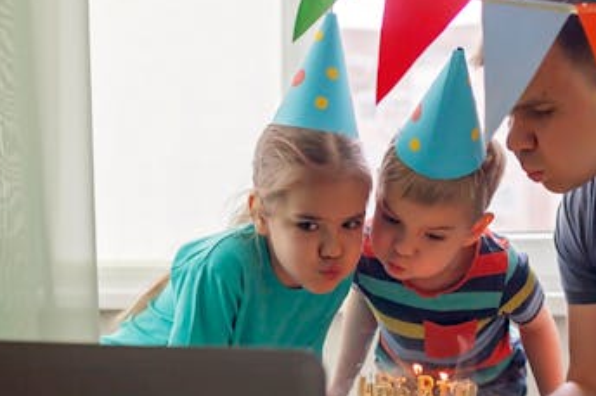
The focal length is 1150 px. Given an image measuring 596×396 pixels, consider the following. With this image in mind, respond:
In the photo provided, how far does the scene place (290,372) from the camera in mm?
719

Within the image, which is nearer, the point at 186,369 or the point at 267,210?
the point at 186,369

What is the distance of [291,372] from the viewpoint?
0.72 metres

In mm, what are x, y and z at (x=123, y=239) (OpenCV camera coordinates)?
(-360, 87, 2395)

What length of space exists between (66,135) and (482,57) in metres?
0.64

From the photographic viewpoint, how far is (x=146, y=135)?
93.5 inches

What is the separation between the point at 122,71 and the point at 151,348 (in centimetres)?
166

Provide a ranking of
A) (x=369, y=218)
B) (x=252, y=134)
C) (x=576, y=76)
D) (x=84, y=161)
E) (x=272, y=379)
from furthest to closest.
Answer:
(x=252, y=134)
(x=369, y=218)
(x=84, y=161)
(x=576, y=76)
(x=272, y=379)

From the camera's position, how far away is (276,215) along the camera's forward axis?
1808mm

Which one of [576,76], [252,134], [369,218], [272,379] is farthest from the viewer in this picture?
[252,134]

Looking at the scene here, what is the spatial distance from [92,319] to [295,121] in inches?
16.2

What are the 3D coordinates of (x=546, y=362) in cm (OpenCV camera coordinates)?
(42, 28, 194)

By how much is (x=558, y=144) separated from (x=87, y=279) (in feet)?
2.19

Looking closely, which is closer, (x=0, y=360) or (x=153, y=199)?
(x=0, y=360)

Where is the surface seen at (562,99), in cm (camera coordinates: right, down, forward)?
(31, -12, 136)

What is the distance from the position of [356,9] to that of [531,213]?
533mm

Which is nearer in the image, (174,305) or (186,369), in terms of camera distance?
(186,369)

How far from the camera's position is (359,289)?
1.97 meters

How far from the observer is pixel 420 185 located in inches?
71.4

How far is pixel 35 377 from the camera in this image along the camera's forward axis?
816mm

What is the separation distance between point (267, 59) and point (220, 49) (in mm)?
96

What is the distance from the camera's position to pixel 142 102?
7.78ft

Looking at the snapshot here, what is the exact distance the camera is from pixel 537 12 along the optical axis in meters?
1.15
